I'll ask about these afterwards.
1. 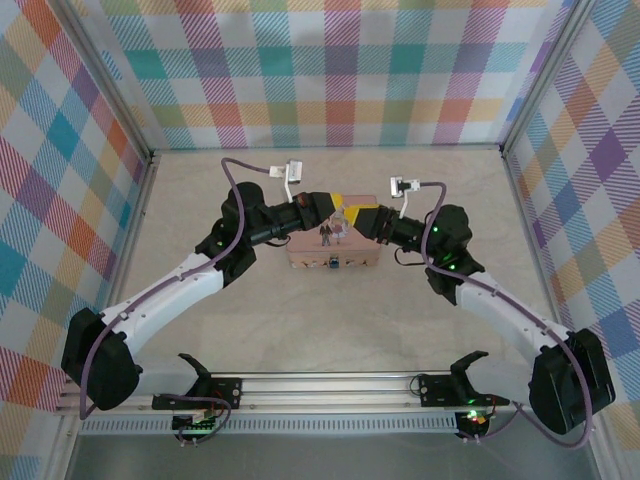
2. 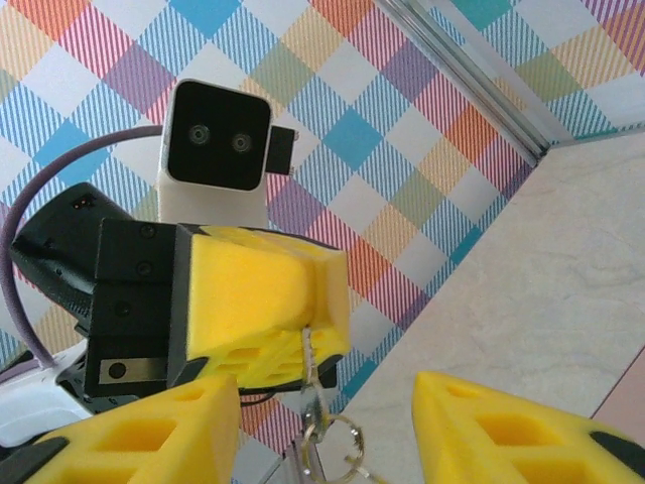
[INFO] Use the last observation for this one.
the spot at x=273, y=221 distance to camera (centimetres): 73.5
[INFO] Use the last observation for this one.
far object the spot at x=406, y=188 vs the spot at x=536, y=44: spot at x=406, y=188
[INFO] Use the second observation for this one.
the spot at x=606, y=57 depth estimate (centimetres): 56.0
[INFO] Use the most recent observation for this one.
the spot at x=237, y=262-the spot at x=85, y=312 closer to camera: spot at x=237, y=262
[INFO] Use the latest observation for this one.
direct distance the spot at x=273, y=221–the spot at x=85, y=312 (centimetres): 51.6
